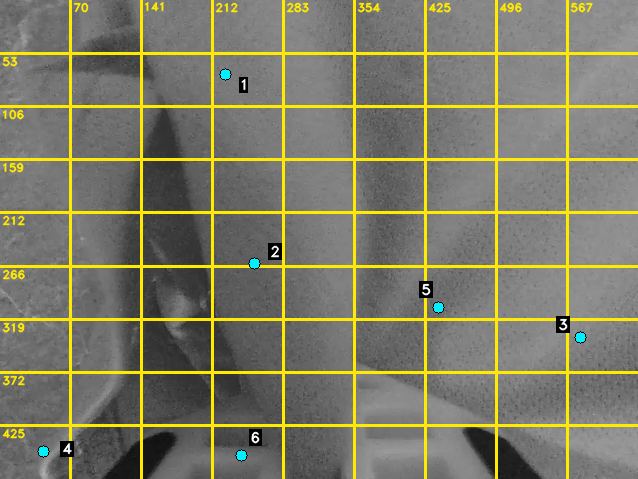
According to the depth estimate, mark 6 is 58 mm from the camera.
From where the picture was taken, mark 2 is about 77 mm away.
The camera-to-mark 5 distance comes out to 91 mm.
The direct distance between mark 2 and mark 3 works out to 83 mm.
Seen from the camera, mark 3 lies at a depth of 96 mm.
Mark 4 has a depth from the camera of 91 mm.
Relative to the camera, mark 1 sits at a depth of 81 mm.
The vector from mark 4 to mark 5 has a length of 98 mm.
